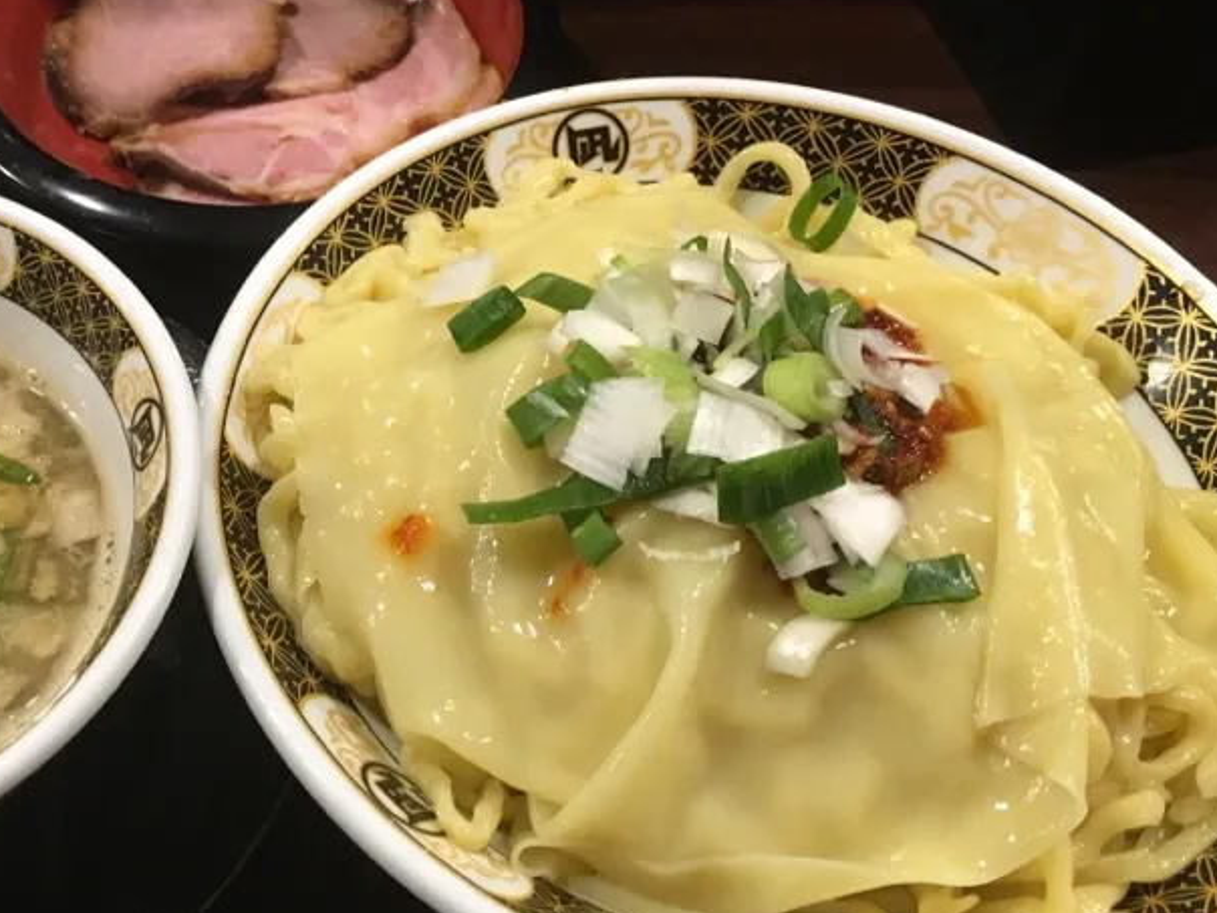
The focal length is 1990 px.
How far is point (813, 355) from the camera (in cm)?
34.6
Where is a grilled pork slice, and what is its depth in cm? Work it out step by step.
Pixel: (321, 123)
Opposite edges: (136, 168), (478, 63)
Size in the image = √((478 − 136)² + (168 − 63)²) = 358 px
Real size ≈ 9.0 cm
Depth = focal length × real size ÷ size in the image = 1990 × 9.0 ÷ 358 = 50.0 cm
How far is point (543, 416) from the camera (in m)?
0.35
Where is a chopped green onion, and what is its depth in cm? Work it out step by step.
Pixel: (593, 492)
Opposite edges: (468, 518), (716, 466)
Size in the image = √((716 − 468)² + (518 − 466)²) = 253 px
Real size ≈ 4.3 cm
Depth = focal length × real size ÷ size in the image = 1990 × 4.3 ÷ 253 = 33.8 cm
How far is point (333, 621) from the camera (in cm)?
35.5
